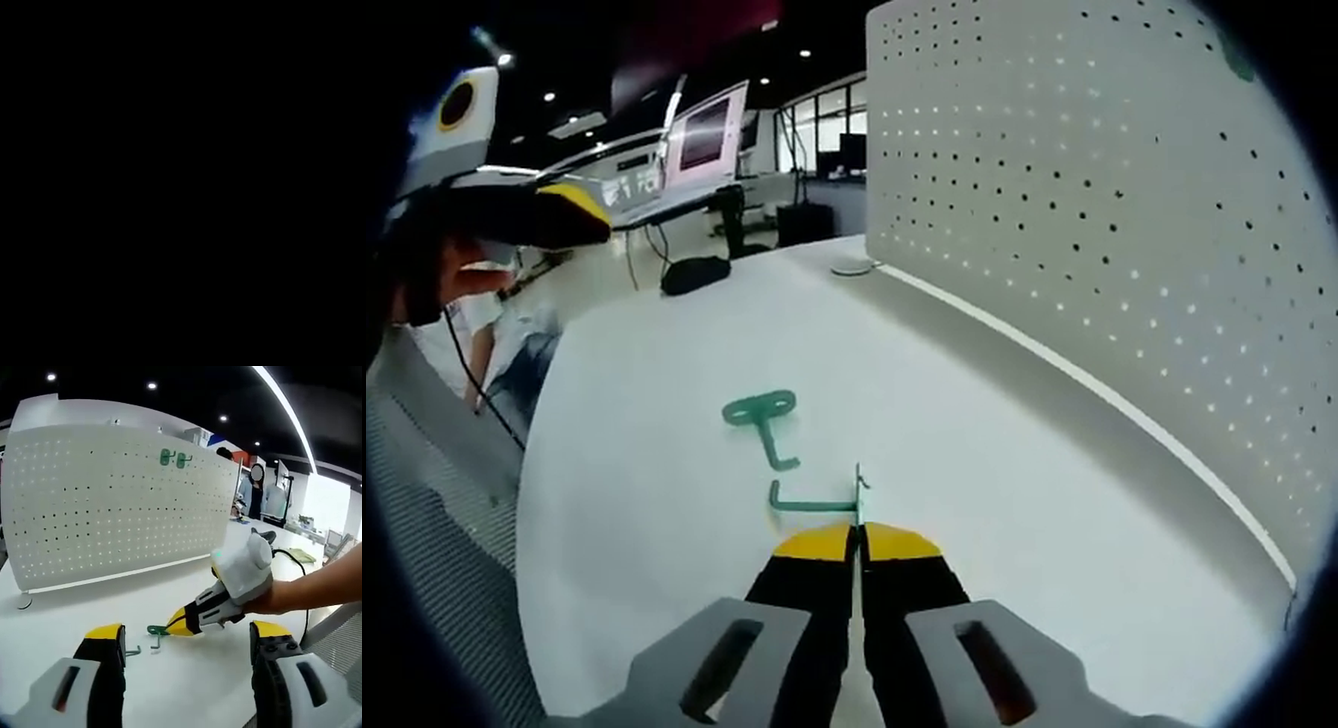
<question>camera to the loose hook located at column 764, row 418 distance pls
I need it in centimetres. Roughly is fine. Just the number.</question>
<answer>18</answer>
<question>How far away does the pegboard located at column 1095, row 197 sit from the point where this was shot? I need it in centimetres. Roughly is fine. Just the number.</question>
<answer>15</answer>
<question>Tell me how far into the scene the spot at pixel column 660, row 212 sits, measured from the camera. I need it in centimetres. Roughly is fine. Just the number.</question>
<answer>42</answer>
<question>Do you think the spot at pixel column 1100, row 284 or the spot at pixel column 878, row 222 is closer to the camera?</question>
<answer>spot at pixel column 1100, row 284</answer>
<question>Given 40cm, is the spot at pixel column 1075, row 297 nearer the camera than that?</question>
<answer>yes</answer>
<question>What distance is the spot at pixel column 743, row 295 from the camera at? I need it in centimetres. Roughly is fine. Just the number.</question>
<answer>34</answer>
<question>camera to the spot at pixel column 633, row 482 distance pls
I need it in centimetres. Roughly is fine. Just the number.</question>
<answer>15</answer>
